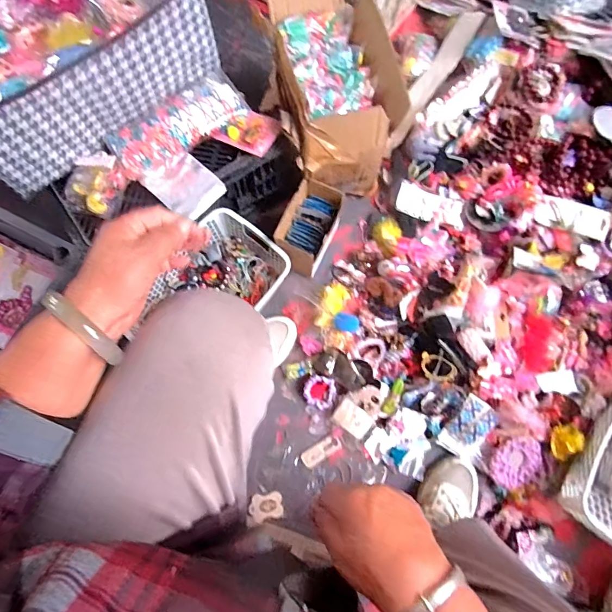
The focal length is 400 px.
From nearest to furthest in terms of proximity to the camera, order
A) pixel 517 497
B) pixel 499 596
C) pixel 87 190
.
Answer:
pixel 499 596 < pixel 87 190 < pixel 517 497

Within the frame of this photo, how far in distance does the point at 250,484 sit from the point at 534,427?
50.7 centimetres

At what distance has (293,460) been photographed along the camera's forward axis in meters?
0.748

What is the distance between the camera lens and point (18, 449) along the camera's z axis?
0.929 ft

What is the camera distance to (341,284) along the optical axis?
821 millimetres

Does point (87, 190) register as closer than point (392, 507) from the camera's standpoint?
No

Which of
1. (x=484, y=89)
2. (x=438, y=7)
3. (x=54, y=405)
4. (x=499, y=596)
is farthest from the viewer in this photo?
(x=438, y=7)

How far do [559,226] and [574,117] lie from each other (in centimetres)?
22.8

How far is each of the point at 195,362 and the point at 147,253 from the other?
95 millimetres

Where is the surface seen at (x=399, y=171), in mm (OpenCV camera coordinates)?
(207, -299, 895)

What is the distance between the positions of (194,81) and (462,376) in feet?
2.324

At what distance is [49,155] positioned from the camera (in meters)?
0.616

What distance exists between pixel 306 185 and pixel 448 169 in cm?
35.1

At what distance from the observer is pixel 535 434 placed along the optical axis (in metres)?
0.703

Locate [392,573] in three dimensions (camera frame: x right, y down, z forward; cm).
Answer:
(5.8, 18.1, 27.3)

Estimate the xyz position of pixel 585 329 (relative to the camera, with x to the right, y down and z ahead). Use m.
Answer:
(0.549, 0.046, 0.790)

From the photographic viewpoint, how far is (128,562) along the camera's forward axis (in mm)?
223

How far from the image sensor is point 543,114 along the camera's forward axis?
0.805 meters

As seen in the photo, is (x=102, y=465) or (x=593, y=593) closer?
(x=102, y=465)

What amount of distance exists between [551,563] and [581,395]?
0.305m

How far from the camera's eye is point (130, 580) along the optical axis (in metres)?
0.213

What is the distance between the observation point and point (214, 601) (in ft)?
0.715

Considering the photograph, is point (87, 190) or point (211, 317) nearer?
point (211, 317)
